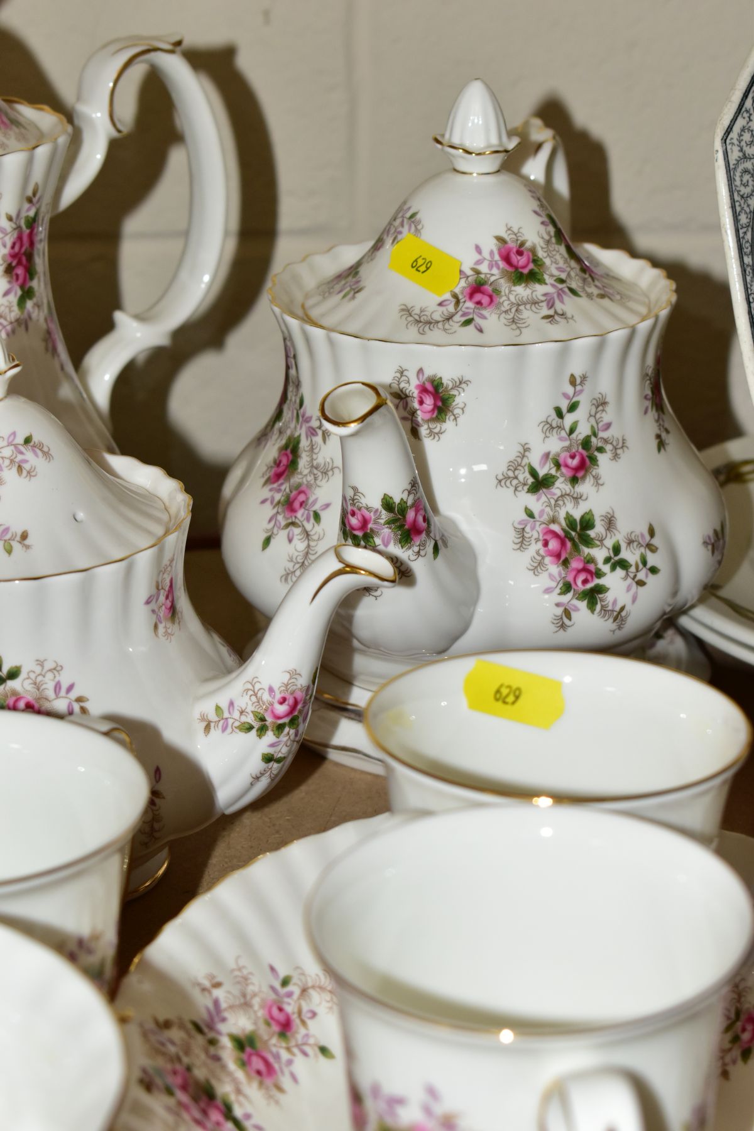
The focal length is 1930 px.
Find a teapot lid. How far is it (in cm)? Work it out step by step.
Position in the image: (476, 256)
Opposite edges: (306, 293), (642, 289)
Span in the image = sqrt((642 - 306)^2 + (293 - 289)^2) = 336 px
Real span: about 9.5 cm
Depth = focal length * real span / span in the image = 1930 * 9.5 / 336 = 54.6 cm
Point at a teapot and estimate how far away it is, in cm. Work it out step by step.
Position in the image: (472, 430)
Opposite edges: (364, 746), (489, 90)
Span in the image = sqrt((489 - 364)^2 + (746 - 90)^2) = 668 px
Real span: about 18.5 cm
Depth = focal length * real span / span in the image = 1930 * 18.5 / 668 = 53.5 cm
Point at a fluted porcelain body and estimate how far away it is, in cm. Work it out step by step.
Position in the image: (494, 474)
Opposite edges: (253, 440), (721, 508)
Span in the image = sqrt((721 - 253)^2 + (508 - 440)^2) = 473 px
Real span: about 13.1 cm
Depth = focal length * real span / span in the image = 1930 * 13.1 / 473 = 53.5 cm
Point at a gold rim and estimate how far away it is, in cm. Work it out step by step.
Position in the image: (467, 346)
Opposite edges: (270, 305), (674, 302)
Span in the image = sqrt((674 - 270)^2 + (305 - 302)^2) = 404 px
Real span: about 11.5 cm
Depth = focal length * real span / span in the image = 1930 * 11.5 / 404 = 54.9 cm
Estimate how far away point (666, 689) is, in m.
0.472
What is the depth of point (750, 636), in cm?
57.0
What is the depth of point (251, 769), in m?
0.499
